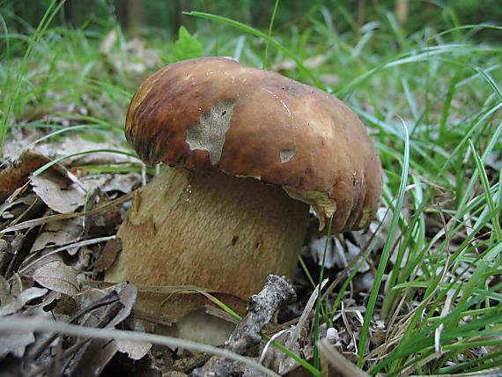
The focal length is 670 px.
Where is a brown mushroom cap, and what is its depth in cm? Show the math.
Pixel: (259, 135)
Endpoints: (137, 91), (380, 179)
Apparent size = sqrt((380 - 137)**2 + (179 - 91)**2) = 258 px
Actual size ~ 9.3 cm
Depth = focal length * actual size / apparent size = 670 * 9.3 / 258 = 24.2 cm
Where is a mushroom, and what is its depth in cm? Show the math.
Pixel: (235, 181)
Endpoints: (132, 282), (333, 97)
Apparent size = sqrt((333 - 132)**2 + (282 - 97)**2) = 273 px
Actual size ~ 10.3 cm
Depth = focal length * actual size / apparent size = 670 * 10.3 / 273 = 25.3 cm
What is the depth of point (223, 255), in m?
0.26
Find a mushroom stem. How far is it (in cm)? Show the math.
Pixel: (210, 234)
Endpoints: (121, 241), (305, 225)
Apparent size = sqrt((305 - 121)**2 + (241 - 225)**2) = 185 px
Actual size ~ 7.3 cm
Depth = focal length * actual size / apparent size = 670 * 7.3 / 185 = 26.4 cm
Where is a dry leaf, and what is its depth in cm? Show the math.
Pixel: (58, 193)
Endpoints: (32, 180), (83, 204)
Apparent size = sqrt((83 - 32)**2 + (204 - 180)**2) = 56 px
Actual size ~ 2.5 cm
Depth = focal length * actual size / apparent size = 670 * 2.5 / 56 = 29.9 cm
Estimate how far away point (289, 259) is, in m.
0.28
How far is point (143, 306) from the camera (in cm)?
25.6
